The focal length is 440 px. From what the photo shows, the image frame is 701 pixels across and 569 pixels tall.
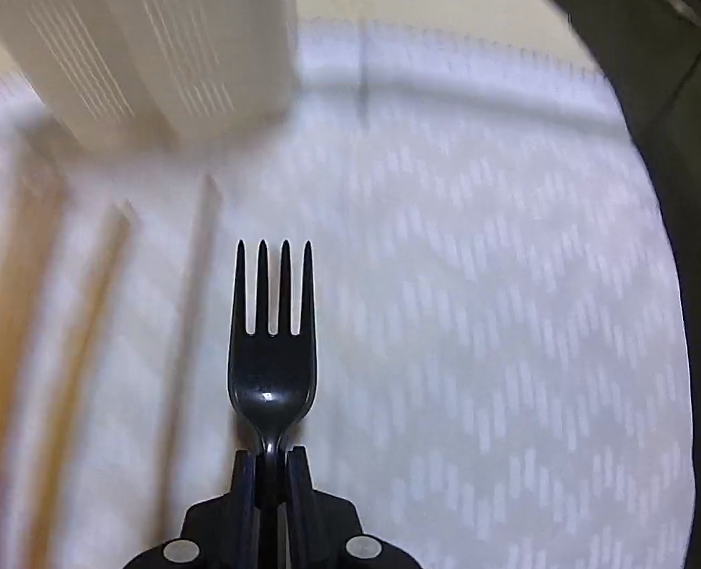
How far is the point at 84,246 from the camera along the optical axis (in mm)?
185

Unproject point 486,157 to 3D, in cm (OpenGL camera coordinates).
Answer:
(7.3, 6.8, -21.8)

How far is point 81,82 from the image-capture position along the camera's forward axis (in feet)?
0.58

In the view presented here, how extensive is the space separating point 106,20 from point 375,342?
7.10 inches

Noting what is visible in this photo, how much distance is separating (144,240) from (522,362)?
177mm

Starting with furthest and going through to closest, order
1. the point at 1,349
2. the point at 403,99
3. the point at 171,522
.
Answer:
the point at 403,99 > the point at 1,349 > the point at 171,522

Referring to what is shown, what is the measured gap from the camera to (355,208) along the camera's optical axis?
0.20 m

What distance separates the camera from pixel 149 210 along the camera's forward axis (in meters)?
0.19

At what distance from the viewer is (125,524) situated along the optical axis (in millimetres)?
138

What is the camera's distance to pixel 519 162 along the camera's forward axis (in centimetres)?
22.0

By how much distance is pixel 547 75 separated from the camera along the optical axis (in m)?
0.26

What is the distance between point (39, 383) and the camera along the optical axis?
0.516ft

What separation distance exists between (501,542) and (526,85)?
0.26 m

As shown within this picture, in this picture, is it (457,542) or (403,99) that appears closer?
(457,542)

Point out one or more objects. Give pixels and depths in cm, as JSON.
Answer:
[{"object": "fork", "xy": [272, 346], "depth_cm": 13.6}]

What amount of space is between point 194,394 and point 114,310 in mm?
55

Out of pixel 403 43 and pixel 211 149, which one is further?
pixel 403 43

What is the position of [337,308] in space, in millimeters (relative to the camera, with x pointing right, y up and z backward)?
(-5, -10, -179)
